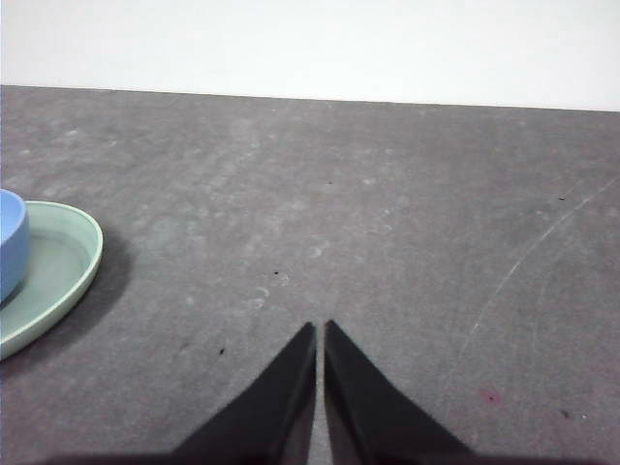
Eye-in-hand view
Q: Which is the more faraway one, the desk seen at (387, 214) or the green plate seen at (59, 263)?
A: the desk
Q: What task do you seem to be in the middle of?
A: It isn't clear from this view, though it may involve the dishes on the surface, and my gripper isn't touching them.
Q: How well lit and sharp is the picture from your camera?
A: The surface is evenly lit and fairly sharp, the white background is very bright, and the gripper up close is dark and blurry.
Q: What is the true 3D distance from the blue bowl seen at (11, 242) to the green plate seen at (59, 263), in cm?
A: 7.3 centimeters
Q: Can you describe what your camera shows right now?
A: I see a worn, dark grey surface with scuffs and small marks, with a plain white area beyond its far edge. At the left edge, a blue bowl or cup sits on a pale green plate, both partly cut off. The dark tips of my gripper poke in at the bottom of the view.
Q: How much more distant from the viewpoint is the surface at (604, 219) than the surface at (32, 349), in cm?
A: 11.9 centimeters
